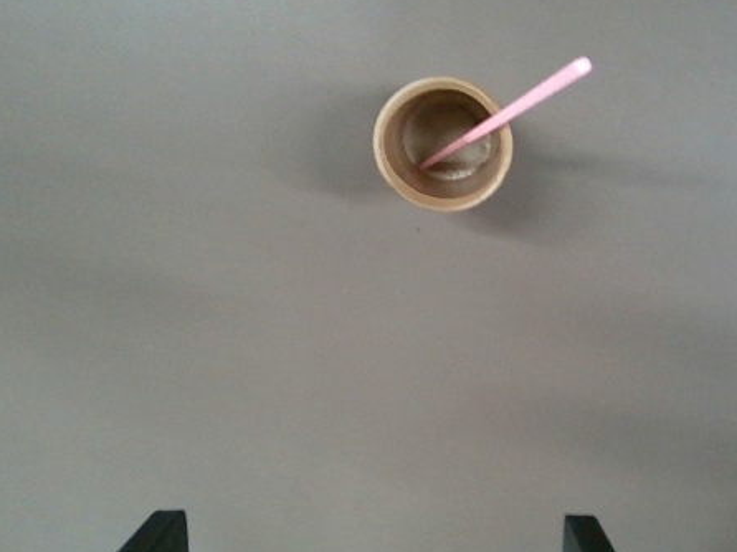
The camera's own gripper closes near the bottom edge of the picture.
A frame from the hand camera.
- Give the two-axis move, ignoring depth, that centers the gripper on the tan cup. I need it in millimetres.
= right by 18, then up by 161
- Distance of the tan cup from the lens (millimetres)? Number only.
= 490
